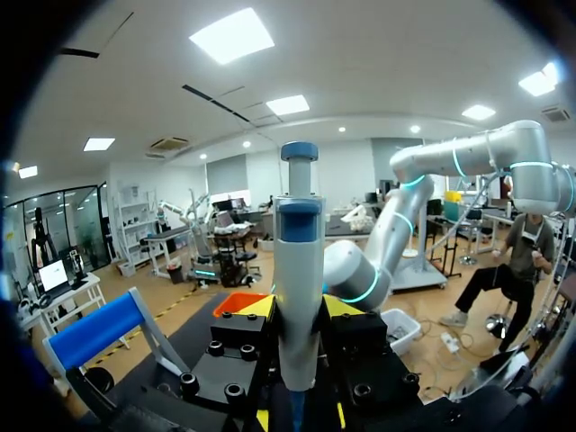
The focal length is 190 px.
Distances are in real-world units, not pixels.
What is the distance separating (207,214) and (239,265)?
1070 millimetres

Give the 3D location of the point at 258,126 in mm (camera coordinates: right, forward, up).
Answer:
(-795, 3516, 2042)

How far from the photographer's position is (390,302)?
170.4cm

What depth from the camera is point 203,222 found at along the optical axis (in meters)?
2.92

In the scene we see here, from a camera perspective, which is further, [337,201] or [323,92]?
[337,201]

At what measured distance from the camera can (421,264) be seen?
2000 mm

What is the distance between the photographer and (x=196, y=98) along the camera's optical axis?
73.69 inches

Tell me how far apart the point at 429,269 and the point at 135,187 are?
5.90 meters

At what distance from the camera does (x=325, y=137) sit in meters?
4.59

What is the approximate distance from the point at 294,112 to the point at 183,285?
348.5 cm

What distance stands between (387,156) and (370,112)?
79.28 inches

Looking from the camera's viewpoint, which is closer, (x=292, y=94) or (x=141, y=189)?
(x=292, y=94)

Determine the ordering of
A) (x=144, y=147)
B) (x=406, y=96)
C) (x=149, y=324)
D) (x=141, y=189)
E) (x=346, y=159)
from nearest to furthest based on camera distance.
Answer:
1. (x=149, y=324)
2. (x=406, y=96)
3. (x=144, y=147)
4. (x=141, y=189)
5. (x=346, y=159)

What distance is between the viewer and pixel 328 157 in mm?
4995

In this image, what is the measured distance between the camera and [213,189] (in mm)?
5623

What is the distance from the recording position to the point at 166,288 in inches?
92.41

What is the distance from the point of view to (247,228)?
2475 mm

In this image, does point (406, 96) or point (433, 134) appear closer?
point (406, 96)

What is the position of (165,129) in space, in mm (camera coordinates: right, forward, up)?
(-2304, 2428, 1680)

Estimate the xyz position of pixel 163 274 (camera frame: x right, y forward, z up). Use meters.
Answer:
(-2.406, 2.740, -0.891)

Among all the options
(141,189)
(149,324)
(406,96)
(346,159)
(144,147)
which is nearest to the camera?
(149,324)

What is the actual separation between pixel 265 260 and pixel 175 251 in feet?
9.58

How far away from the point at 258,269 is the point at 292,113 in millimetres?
2816
